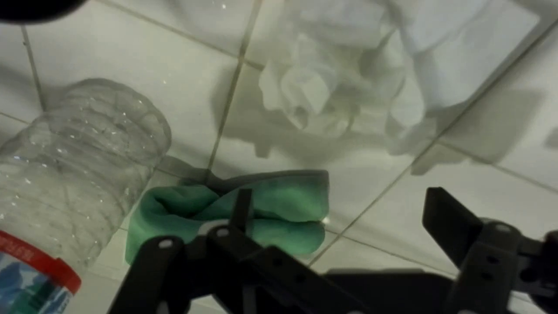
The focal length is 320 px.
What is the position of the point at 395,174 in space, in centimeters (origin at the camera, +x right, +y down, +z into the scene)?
(7.1, 1.0, 19.7)

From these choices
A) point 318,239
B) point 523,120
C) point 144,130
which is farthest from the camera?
point 318,239

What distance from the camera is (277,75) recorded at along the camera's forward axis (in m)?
0.16

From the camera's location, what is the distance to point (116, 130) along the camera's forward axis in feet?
0.58

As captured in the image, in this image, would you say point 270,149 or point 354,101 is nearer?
point 354,101

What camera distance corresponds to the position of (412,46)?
0.14m

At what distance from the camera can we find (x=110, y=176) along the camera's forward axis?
16.2 cm

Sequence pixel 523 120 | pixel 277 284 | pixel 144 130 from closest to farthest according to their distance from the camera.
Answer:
pixel 277 284 < pixel 523 120 < pixel 144 130

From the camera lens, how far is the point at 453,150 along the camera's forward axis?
17.6 cm

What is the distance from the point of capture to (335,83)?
0.513ft

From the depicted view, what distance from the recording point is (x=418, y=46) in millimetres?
140

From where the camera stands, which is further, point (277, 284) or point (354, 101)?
point (354, 101)

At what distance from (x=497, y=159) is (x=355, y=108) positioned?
85mm

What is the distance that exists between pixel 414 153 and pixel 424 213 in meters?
0.04

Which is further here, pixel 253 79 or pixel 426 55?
pixel 253 79

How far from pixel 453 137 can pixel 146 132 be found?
17.3 centimetres

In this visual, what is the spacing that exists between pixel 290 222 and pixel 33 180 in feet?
0.47

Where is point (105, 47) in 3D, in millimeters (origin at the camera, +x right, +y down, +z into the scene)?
(-91, -58, 166)

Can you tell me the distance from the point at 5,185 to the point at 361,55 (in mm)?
165

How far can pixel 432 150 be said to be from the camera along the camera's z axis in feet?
0.59

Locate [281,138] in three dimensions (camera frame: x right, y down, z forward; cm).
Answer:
(0.0, -1.2, 19.2)

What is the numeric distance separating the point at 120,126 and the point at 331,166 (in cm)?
12.6

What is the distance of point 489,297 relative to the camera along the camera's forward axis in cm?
7.5
